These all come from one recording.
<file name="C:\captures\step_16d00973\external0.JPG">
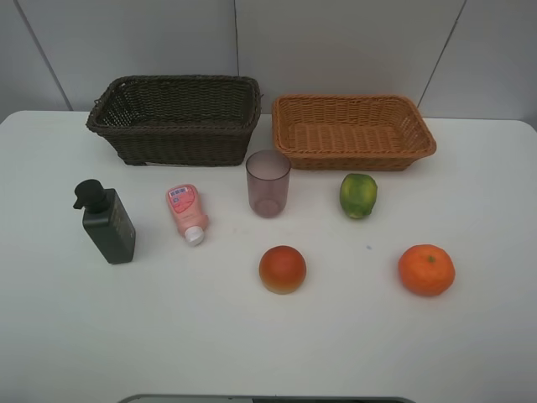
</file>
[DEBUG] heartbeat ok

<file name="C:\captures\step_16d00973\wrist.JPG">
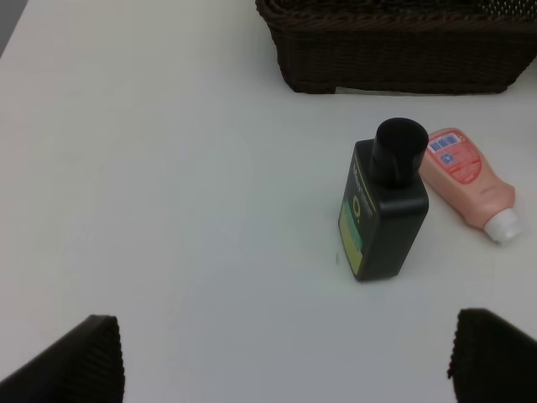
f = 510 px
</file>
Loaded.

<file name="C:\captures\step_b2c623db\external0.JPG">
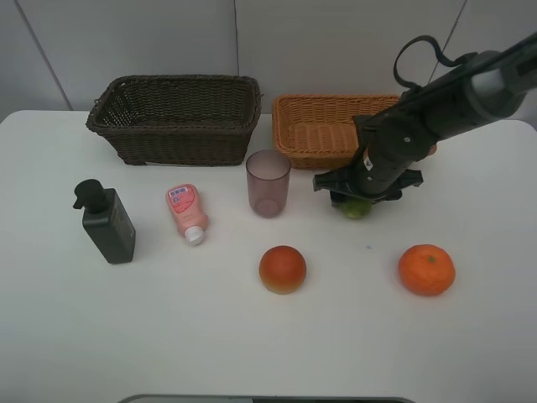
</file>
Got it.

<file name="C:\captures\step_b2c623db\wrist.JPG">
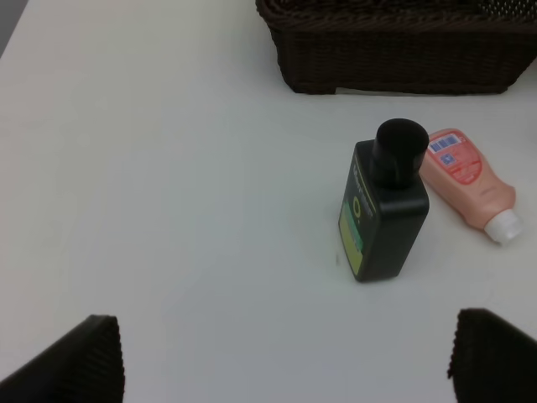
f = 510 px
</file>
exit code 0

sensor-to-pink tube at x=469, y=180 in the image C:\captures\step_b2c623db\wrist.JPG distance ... 431 millimetres
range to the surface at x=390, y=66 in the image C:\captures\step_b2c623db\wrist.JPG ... 493 millimetres
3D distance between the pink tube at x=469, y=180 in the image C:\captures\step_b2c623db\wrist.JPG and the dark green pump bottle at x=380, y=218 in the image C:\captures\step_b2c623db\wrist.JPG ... 141 millimetres
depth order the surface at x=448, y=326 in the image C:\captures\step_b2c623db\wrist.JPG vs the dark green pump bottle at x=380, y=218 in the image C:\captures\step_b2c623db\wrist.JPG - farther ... The surface at x=448, y=326 in the image C:\captures\step_b2c623db\wrist.JPG
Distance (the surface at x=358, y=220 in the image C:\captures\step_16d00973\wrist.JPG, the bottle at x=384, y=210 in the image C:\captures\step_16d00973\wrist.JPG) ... 43 millimetres
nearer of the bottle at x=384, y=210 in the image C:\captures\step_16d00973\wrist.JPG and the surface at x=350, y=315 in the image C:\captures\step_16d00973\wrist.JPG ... The bottle at x=384, y=210 in the image C:\captures\step_16d00973\wrist.JPG
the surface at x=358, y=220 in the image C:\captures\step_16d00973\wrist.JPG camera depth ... 370 millimetres
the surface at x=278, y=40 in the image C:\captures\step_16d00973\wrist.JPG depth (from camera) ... 489 millimetres
